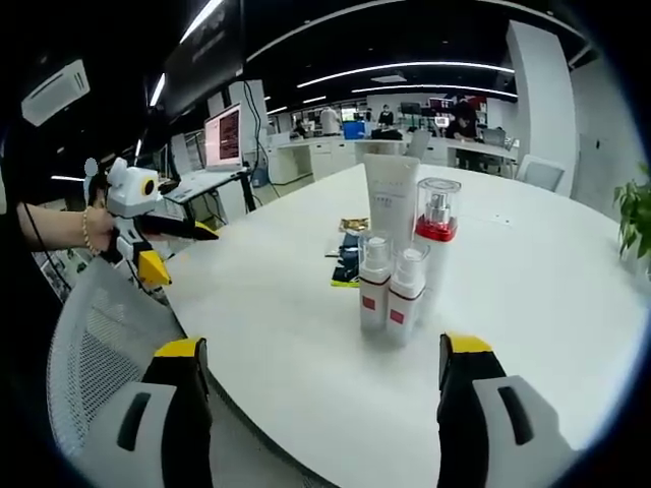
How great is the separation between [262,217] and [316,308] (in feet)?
1.354

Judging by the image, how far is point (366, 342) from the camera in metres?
0.229

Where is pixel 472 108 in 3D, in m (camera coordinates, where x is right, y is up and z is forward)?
(2.754, 2.516, 2.638)

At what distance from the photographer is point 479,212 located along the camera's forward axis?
1.521 ft

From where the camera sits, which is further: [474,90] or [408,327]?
[474,90]

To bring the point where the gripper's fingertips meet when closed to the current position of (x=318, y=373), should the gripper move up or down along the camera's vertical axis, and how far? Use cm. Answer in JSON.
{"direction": "down", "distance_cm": 8.4}

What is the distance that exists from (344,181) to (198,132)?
4.948 m

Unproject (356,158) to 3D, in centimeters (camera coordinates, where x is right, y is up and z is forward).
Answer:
(42.4, 109.8, 255.3)

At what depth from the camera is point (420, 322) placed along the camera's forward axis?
0.236m

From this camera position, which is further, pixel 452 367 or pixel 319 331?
pixel 319 331

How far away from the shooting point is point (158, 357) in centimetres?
6.7

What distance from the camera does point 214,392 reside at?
0.604 ft

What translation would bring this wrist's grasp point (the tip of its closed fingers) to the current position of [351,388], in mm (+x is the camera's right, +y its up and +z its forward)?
(17, -91, 53)

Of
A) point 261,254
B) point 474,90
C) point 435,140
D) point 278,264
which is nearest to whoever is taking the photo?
point 278,264

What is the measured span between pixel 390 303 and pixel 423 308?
0.061 metres

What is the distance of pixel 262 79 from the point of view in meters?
3.855

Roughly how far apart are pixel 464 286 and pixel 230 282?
395 mm

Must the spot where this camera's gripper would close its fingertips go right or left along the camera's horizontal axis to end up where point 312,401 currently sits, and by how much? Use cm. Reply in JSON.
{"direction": "left", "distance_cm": 2.2}

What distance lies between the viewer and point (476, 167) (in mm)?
2436

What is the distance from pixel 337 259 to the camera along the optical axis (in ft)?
1.254

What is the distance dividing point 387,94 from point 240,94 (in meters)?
3.677

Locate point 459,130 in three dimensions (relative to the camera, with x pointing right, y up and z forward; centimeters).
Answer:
(219.5, 183.9, 259.6)

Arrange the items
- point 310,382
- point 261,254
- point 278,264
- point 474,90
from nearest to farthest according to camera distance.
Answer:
point 310,382, point 278,264, point 261,254, point 474,90

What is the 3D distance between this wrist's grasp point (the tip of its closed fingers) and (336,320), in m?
0.145

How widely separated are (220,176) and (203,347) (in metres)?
0.719

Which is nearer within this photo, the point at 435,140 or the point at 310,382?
the point at 310,382

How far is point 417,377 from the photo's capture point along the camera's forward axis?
0.577 ft
